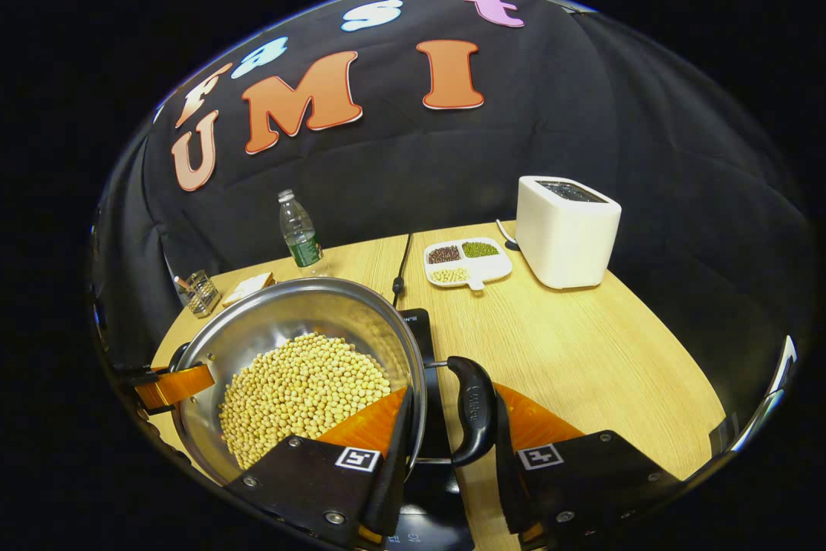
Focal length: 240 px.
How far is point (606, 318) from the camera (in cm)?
31.8
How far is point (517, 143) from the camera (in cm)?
57.1
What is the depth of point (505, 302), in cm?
38.0
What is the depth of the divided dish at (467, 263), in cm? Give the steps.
Physical size: about 16.8 cm
Opposite edges: (424, 270), (510, 260)
Apparent size = sqrt((510 - 424)^2 + (270 - 260)^2) = 87 px
Distance from the camera = focal length * physical size / apparent size = 240 * 16.8 / 87 = 46.3 cm
